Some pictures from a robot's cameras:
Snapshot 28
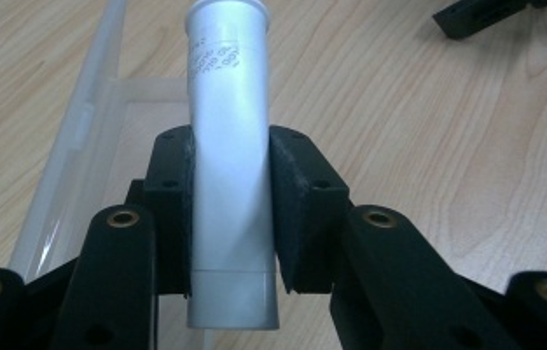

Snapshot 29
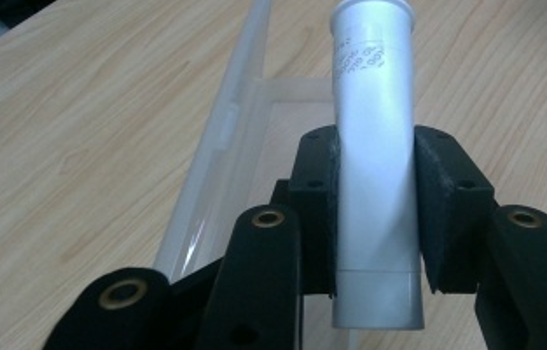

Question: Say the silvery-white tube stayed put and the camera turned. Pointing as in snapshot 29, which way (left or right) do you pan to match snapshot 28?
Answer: Right.

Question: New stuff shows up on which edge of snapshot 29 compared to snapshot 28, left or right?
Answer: Left.

